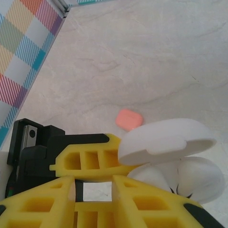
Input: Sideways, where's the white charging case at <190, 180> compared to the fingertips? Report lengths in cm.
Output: 4.4 centimeters to the right
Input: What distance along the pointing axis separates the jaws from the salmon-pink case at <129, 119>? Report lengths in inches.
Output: ~11.7 inches
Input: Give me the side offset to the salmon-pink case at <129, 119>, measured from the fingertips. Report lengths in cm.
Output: 8.5 centimeters to the right
